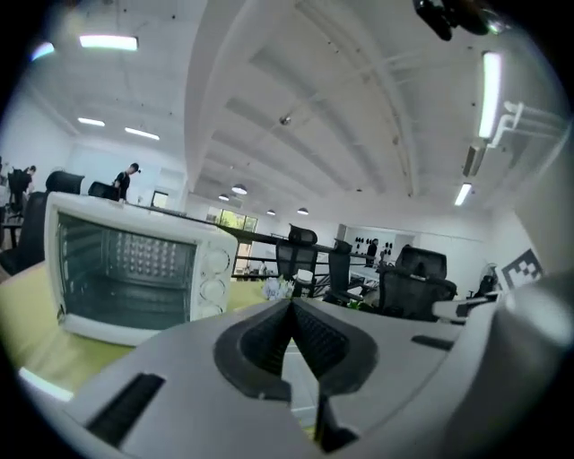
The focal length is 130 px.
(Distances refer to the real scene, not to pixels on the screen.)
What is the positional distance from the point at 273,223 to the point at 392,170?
18.190 ft

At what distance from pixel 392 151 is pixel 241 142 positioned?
407.1 cm

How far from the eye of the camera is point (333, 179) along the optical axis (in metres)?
4.72

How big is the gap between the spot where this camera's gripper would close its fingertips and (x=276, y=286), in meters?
0.51

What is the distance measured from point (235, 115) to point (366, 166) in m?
3.78

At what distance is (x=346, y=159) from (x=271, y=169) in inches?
103.62

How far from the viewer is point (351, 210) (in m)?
5.45

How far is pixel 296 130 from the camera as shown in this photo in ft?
9.32

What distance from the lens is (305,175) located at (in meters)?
4.81

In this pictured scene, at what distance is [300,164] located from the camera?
4.22 meters

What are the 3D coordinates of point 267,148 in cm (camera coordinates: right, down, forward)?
(-62.7, -249.3, 365.3)

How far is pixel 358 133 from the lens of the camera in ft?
7.99

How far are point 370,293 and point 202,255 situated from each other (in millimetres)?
1767

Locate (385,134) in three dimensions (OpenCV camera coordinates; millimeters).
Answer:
(2039, -2072, 2136)

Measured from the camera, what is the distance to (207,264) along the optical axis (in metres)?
0.24

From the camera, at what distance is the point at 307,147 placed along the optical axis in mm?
3388

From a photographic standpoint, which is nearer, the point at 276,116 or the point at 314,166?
the point at 276,116

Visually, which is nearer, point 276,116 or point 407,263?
point 407,263

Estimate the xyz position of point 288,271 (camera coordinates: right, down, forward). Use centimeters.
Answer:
(-0.3, 32.9, 110.1)

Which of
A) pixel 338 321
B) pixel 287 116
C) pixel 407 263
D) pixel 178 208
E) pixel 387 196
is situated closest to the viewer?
pixel 338 321

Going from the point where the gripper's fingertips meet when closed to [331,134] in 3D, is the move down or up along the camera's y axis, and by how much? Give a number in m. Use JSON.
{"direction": "up", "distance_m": 2.334}

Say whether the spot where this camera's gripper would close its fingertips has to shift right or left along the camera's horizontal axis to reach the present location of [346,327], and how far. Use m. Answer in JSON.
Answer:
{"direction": "right", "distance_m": 0.023}

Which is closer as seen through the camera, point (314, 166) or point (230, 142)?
point (230, 142)

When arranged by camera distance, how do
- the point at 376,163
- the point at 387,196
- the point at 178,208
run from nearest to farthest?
the point at 376,163
the point at 178,208
the point at 387,196

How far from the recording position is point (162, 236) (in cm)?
19.1

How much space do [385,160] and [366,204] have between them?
240.4 cm

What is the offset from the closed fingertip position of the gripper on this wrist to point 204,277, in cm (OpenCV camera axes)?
(-17.7, 3.9, 13.1)
